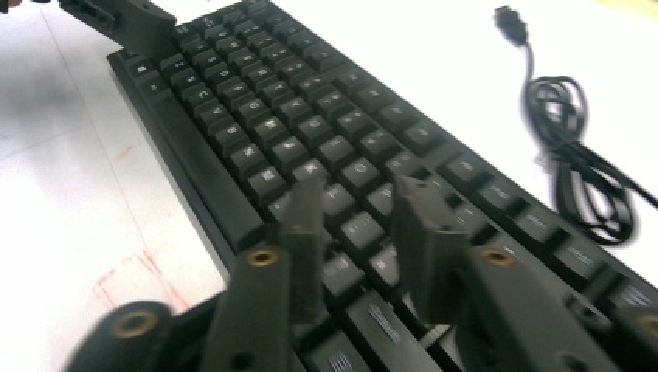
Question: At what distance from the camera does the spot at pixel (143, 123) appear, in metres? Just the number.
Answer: 0.213

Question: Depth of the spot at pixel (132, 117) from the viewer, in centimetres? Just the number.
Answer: 21.7

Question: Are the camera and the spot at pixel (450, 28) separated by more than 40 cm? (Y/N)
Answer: N.

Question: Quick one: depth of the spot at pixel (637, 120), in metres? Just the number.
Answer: 0.207

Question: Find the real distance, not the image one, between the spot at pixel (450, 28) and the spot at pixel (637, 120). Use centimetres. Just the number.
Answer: 14.0

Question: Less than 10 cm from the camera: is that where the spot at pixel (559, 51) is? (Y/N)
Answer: N.

